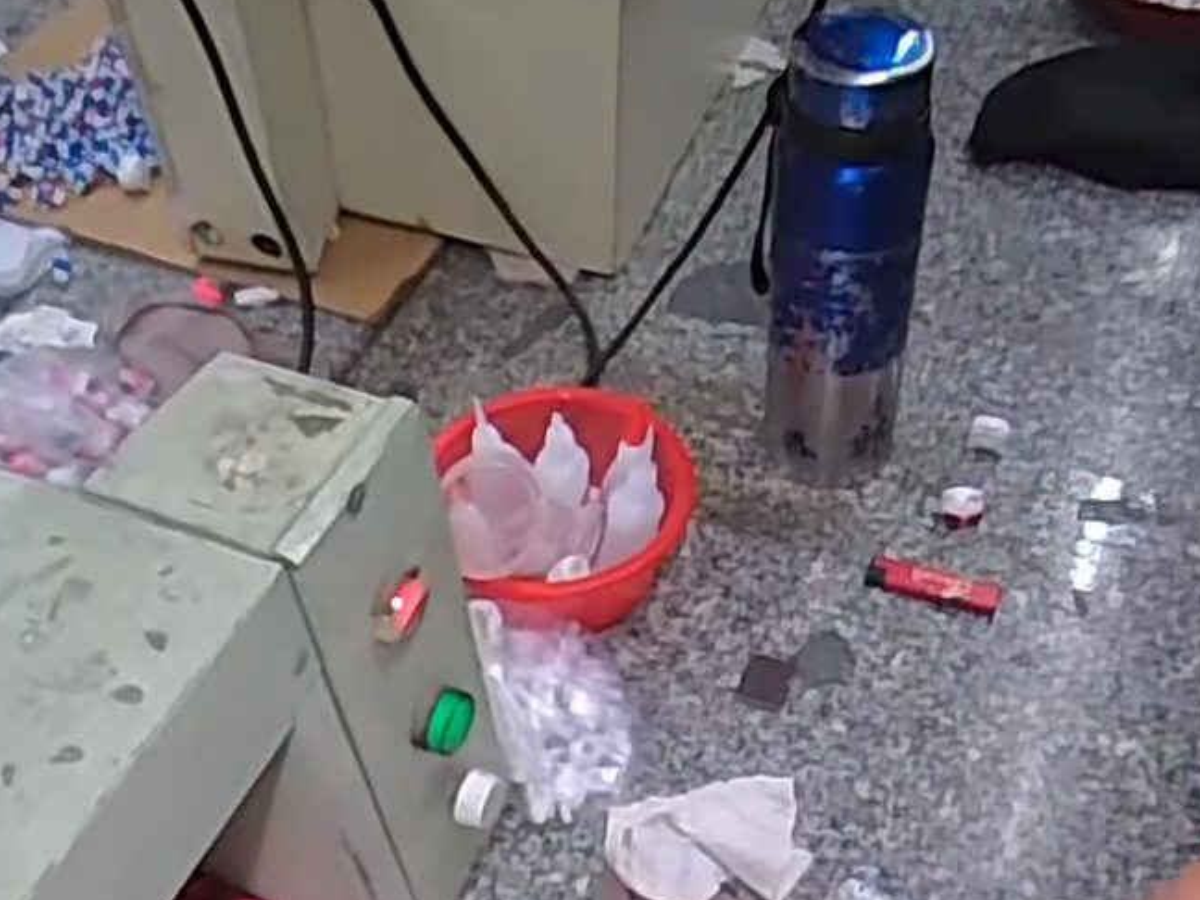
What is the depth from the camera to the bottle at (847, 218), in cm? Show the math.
Edges: (868, 10), (809, 482)
Actual span across the view: about 26.4 cm
Apparent span = sqrt((868 - 809)^2 + (482 - 10)^2) = 476 px
Focal length: about 1380 px
Distance from the camera = focal length * actual span / apparent span = 1380 * 26.4 / 476 = 76.5 cm
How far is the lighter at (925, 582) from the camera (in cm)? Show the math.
Edges: (866, 568), (1000, 602)
Actual span across the view: about 7.9 cm
Apparent span = sqrt((1000 - 866)^2 + (602 - 568)^2) = 138 px
Distance from the camera = focal length * actual span / apparent span = 1380 * 7.9 / 138 = 79.0 cm
